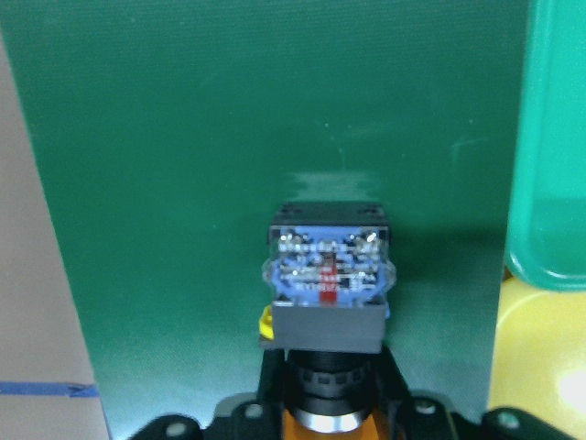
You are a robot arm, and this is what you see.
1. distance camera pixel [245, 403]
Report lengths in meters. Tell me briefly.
About 0.11 m from the camera.
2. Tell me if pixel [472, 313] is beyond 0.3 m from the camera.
No
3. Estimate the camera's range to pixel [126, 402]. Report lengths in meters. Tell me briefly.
Around 0.17 m.
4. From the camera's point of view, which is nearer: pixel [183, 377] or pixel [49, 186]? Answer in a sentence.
Pixel [49, 186] is nearer the lens.
